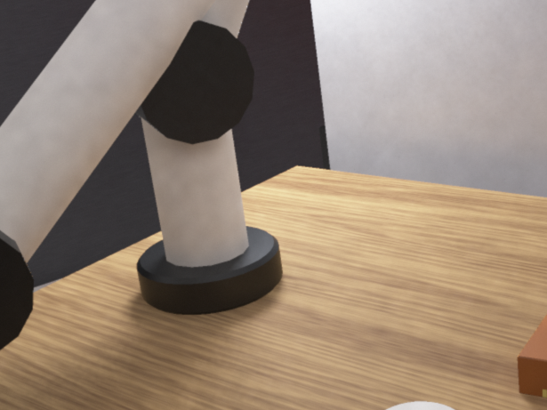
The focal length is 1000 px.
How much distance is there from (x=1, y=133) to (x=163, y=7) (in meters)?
0.155

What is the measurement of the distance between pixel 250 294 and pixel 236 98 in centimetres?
17.1

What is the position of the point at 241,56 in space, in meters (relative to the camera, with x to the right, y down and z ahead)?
(-0.026, -0.121, 0.809)

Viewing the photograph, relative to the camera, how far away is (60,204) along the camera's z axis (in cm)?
74.1

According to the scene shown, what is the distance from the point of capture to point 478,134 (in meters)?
1.134

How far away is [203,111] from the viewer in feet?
2.656

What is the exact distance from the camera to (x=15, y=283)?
0.696 meters

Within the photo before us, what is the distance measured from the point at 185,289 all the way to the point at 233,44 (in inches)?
8.29

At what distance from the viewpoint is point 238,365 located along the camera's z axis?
0.761 metres

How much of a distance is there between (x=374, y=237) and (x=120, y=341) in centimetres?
27.9

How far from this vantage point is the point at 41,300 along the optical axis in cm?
93.3

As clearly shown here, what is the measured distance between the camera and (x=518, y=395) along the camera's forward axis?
0.673m

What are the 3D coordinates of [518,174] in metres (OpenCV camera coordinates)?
(0.272, -0.034, 1.118)

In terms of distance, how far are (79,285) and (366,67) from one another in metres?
0.459

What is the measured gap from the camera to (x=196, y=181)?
0.842 metres

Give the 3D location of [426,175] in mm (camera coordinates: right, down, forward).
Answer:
(183, -35, 1201)

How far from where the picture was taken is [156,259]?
0.897 metres
